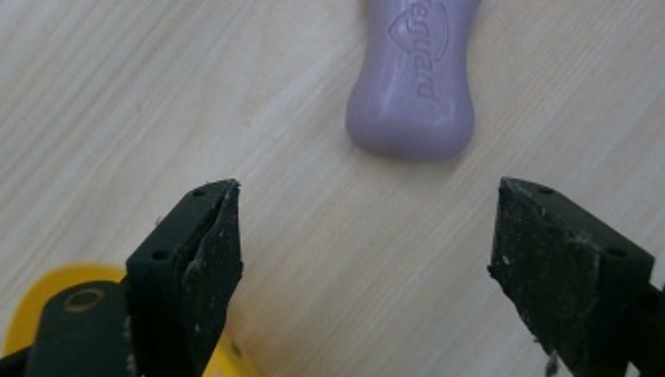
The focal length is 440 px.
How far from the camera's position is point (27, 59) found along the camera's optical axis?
0.192m

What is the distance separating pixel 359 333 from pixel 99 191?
0.129 metres

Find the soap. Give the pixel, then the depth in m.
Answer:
(415, 49), 0.158 m

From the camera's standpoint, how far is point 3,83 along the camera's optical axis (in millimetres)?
192

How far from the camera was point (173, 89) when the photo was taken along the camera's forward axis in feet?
0.625

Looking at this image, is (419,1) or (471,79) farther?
(471,79)

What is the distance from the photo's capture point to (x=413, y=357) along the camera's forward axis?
186mm

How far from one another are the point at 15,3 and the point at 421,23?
0.181 metres

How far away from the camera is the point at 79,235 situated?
0.191 metres

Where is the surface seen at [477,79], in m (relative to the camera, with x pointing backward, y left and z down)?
(-0.187, -0.063, -0.047)

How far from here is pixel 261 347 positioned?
0.617ft

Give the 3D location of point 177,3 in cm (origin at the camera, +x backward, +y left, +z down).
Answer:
(-19.1, 6.9, -8.2)

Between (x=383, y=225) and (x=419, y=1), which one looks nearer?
(x=419, y=1)

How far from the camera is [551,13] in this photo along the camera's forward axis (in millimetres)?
186

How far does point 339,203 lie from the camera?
0.616ft

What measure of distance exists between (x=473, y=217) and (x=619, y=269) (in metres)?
0.120

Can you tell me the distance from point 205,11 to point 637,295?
0.613 ft
